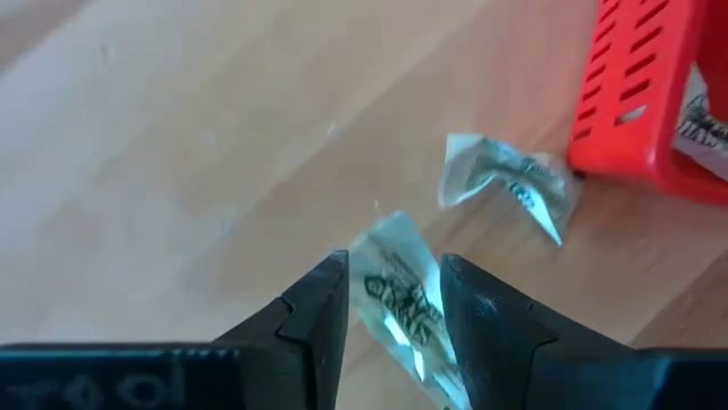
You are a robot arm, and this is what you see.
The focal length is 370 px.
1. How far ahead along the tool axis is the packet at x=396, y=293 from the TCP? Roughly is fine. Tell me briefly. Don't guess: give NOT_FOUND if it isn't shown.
The gripper's remaining advance to be level with the packet at x=396, y=293 is 14 millimeters.
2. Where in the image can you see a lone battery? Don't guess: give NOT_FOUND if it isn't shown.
NOT_FOUND
